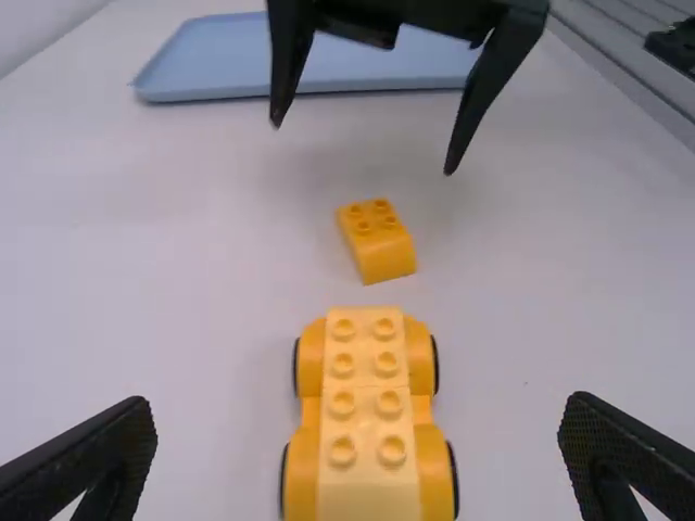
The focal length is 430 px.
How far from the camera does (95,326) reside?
0.225m

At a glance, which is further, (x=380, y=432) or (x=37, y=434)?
(x=37, y=434)

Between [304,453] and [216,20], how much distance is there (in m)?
0.638

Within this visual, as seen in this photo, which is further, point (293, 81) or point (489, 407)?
point (293, 81)

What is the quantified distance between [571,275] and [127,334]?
0.809ft

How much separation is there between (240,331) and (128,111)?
0.315 m

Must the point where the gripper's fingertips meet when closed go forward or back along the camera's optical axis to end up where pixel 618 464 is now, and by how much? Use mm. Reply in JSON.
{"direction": "back", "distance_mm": 20}

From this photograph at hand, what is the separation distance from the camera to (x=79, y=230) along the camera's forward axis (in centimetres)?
28.4

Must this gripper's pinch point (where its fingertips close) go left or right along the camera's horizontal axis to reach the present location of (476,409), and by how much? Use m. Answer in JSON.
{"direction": "right", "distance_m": 0.052}

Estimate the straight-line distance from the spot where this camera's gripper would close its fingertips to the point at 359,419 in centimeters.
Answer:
5.4

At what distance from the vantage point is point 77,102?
1.418 ft

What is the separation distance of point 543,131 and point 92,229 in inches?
14.14

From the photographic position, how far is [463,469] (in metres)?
0.169

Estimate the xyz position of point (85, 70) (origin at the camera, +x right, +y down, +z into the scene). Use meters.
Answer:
(-0.323, -0.231, 0.498)

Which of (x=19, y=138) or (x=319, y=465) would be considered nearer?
(x=319, y=465)

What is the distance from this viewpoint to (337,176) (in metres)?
0.321

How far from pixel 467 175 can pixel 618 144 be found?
0.137 metres

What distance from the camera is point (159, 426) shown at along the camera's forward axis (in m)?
0.185

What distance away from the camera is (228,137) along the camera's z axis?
0.369 m

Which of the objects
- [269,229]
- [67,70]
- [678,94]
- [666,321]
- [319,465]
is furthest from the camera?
[67,70]

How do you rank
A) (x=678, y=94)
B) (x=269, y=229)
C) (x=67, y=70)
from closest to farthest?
1. (x=269, y=229)
2. (x=678, y=94)
3. (x=67, y=70)

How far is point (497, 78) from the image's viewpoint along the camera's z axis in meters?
0.204

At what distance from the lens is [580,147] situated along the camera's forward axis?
343mm

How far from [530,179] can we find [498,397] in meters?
0.184

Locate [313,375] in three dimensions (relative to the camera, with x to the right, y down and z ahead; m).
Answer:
(-0.017, 0.044, 0.169)

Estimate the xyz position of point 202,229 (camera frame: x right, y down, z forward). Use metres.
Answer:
(-0.102, -0.023, 0.280)

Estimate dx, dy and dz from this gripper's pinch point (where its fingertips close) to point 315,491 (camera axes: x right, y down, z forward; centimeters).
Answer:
(-1.4, 3.8, 4.0)
